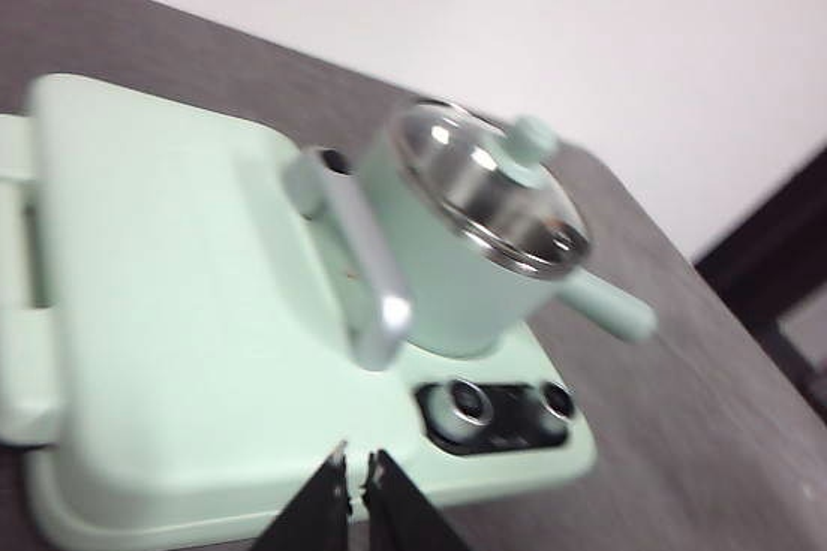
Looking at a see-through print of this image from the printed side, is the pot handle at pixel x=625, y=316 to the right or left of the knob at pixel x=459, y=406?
Right.
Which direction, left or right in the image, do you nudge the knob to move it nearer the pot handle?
Right.
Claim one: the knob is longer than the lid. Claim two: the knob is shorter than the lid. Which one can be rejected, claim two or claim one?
Claim one.
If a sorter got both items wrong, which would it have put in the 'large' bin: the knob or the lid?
The knob.
